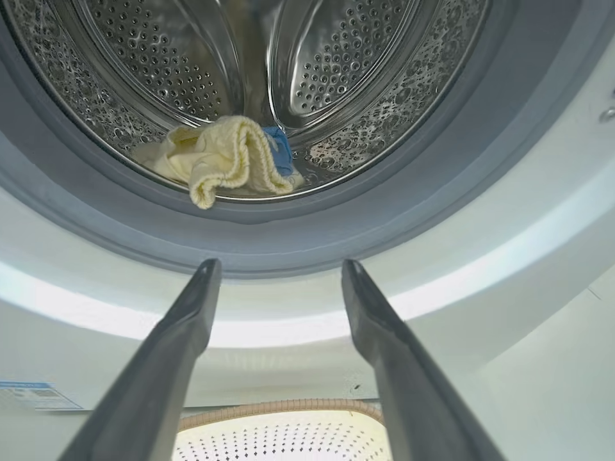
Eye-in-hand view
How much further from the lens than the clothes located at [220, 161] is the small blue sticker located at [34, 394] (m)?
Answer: 0.076 metres.
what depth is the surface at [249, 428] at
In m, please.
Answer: 0.347 metres.
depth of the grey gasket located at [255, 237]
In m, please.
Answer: 0.246 metres.
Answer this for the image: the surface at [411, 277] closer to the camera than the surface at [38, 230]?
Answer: No.
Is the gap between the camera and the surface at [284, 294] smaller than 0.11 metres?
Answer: No.
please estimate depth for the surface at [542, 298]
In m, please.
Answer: 0.283 metres.
